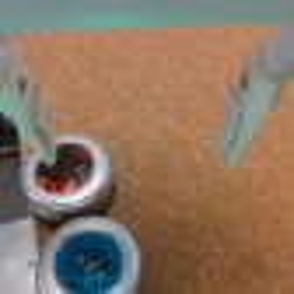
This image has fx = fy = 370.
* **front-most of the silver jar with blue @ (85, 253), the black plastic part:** silver jar with blue
